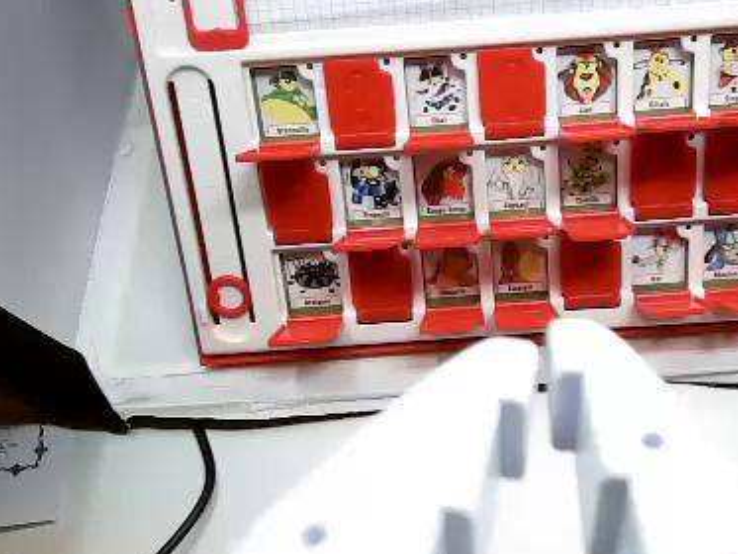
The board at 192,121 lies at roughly 30.2 cm from the camera.
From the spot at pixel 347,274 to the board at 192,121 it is 9.1 cm.
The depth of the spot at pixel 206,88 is 29.6 cm.
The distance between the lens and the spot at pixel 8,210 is 32.7 cm.
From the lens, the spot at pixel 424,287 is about 31.7 cm away.
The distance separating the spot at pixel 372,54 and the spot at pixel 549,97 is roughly 7.5 cm.
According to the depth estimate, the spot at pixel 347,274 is 31.6 cm from the camera.
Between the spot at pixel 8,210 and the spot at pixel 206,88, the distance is 10.6 cm.
